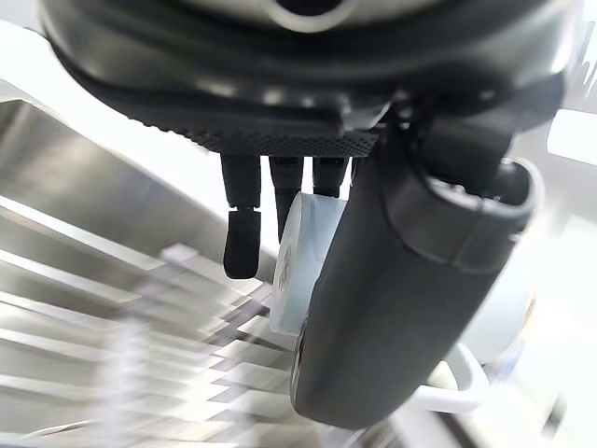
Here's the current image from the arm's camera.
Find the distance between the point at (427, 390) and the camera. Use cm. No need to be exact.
10 centimeters
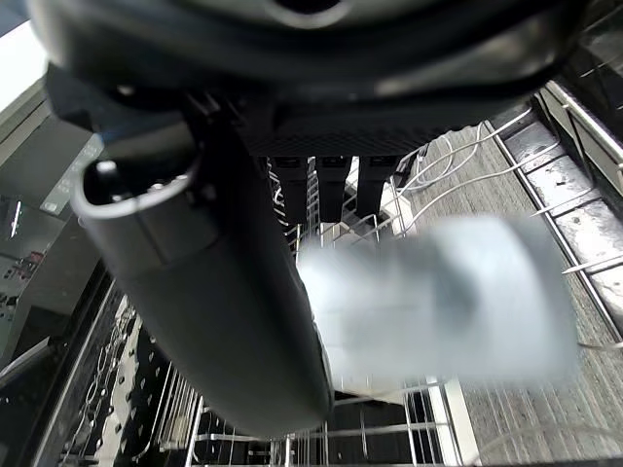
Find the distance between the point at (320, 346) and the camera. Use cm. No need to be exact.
9 centimeters
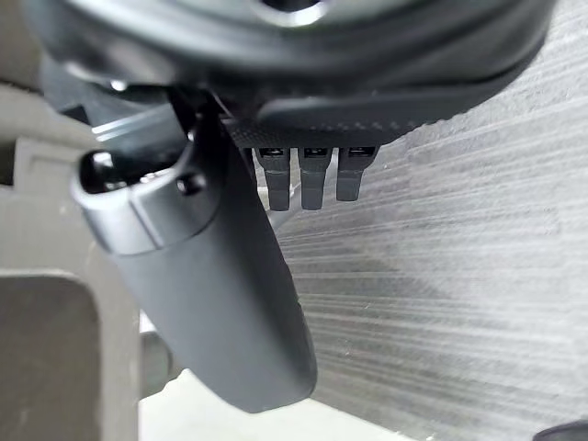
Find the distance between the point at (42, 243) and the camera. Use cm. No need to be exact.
16 centimeters
